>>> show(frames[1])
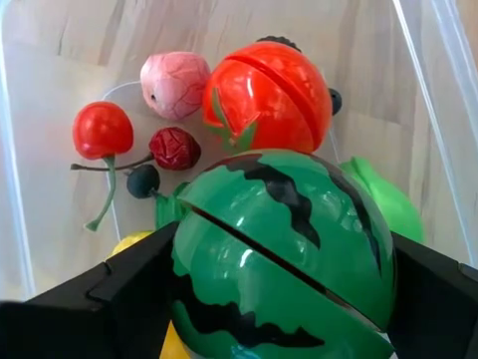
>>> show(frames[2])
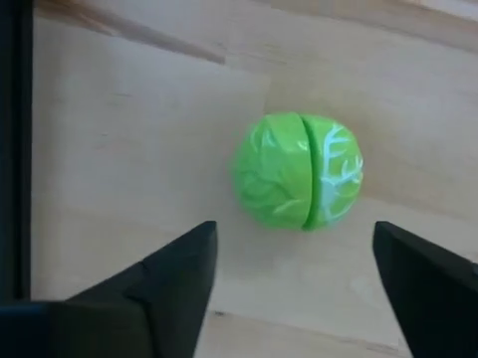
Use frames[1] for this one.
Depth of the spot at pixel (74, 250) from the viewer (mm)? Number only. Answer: 149
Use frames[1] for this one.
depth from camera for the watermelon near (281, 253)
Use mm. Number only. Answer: 65
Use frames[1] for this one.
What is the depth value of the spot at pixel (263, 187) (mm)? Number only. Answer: 70
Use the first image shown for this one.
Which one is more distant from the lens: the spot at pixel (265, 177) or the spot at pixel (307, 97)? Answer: spot at pixel (307, 97)
